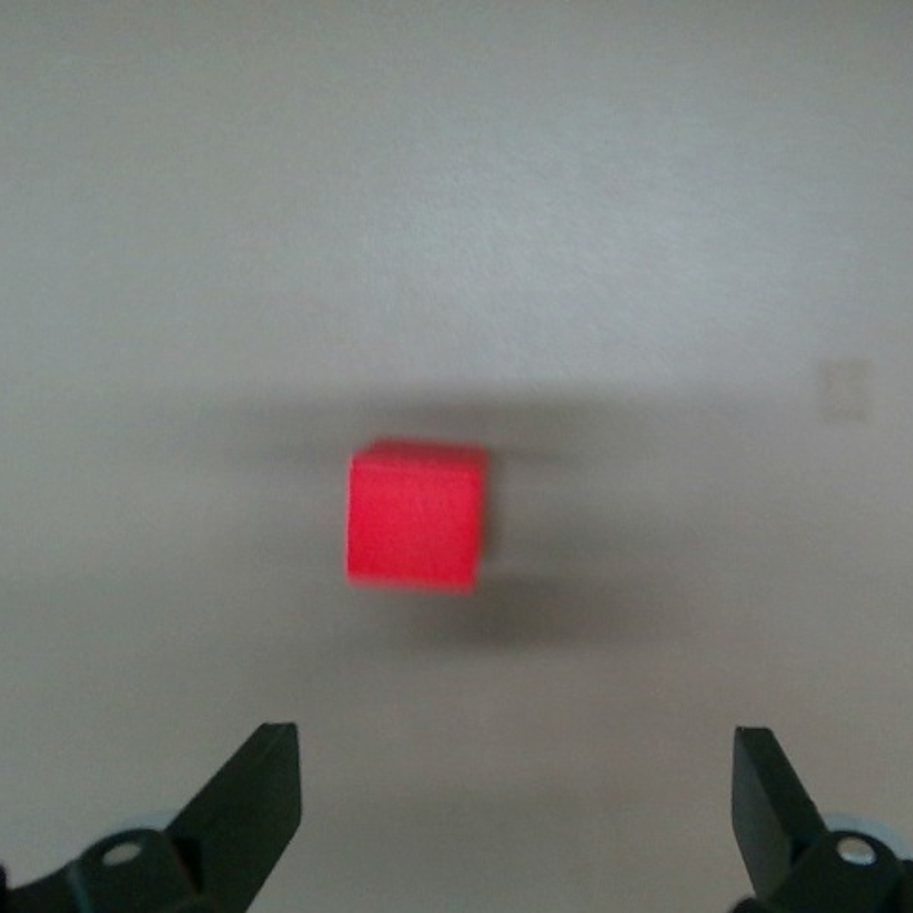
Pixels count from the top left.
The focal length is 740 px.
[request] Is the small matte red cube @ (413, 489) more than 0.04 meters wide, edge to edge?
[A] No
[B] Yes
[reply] B
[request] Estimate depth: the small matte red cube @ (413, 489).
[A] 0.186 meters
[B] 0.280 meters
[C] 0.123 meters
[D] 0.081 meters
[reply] B
